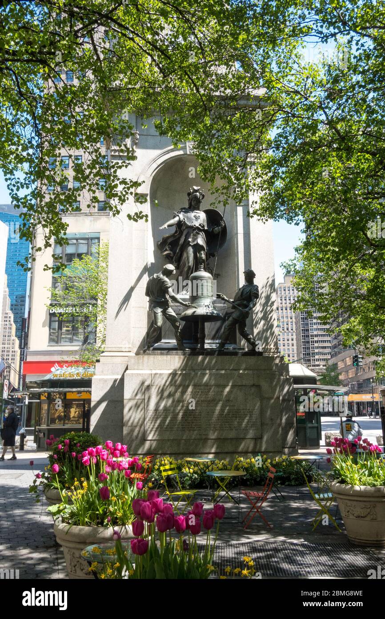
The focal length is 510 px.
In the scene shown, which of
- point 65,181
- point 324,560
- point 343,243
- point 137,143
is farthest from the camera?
point 137,143

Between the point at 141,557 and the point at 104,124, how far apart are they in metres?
9.91

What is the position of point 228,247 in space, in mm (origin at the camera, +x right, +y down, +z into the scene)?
(1243, -2112, 17359)

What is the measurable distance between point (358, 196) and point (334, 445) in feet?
28.3

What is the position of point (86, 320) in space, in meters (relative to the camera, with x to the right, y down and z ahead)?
(-9.09, 0.94, 43.56)

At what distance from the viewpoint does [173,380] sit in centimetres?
1283

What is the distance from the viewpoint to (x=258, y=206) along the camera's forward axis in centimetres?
1669

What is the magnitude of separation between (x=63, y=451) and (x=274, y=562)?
3574 mm

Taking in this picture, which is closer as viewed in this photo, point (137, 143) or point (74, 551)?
point (74, 551)

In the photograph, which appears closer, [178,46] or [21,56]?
[21,56]

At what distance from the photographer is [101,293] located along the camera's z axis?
36.0 meters

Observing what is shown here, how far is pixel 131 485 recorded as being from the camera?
589 cm

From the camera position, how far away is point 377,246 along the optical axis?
13.9 m

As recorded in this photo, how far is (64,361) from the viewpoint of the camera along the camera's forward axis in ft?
137

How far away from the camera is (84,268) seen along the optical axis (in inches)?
1569

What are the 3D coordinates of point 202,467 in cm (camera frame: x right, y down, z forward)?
(23, 351, 1127)

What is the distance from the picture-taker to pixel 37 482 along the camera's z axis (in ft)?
44.1

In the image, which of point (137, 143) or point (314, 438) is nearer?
point (137, 143)

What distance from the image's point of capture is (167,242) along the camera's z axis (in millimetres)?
16188

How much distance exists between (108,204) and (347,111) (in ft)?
23.3

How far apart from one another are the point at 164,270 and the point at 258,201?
497cm

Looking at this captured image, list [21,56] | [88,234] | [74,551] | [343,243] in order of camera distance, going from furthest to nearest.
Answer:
[88,234] > [343,243] > [21,56] > [74,551]

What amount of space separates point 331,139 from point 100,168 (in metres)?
6.11
